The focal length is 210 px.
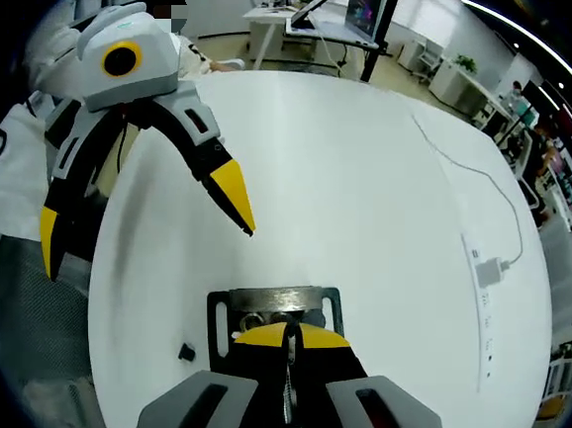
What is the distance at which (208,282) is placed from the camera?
0.663 ft

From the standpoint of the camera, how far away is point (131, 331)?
0.525 feet

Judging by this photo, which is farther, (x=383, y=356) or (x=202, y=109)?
(x=383, y=356)

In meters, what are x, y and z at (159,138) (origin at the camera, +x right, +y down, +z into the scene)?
(-0.215, -0.131, 0.296)

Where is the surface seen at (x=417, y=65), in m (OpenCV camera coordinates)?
(2.529, -2.960, 2.730)

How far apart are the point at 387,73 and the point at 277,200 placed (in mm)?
3656

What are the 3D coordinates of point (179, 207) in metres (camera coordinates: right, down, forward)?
(-0.133, -0.010, 0.240)

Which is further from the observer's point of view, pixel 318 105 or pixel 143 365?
pixel 318 105

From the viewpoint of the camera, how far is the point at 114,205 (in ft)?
0.753

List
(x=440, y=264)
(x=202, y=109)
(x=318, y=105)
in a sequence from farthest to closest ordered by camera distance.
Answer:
(x=318, y=105), (x=440, y=264), (x=202, y=109)

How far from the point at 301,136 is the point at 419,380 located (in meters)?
0.393

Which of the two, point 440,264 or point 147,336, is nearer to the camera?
point 147,336

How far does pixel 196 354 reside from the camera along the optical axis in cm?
16.3

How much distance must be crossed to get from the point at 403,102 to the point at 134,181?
64.0 cm

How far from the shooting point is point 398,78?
8.410ft

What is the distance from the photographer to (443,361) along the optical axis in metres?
0.169

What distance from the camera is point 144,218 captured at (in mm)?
226

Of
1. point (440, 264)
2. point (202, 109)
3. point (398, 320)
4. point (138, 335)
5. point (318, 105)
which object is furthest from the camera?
point (318, 105)

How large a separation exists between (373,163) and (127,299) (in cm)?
39.4

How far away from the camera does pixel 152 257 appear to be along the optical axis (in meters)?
0.206

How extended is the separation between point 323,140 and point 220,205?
240 mm

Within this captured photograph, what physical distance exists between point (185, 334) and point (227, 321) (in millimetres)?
49

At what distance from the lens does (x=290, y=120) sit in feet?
1.112
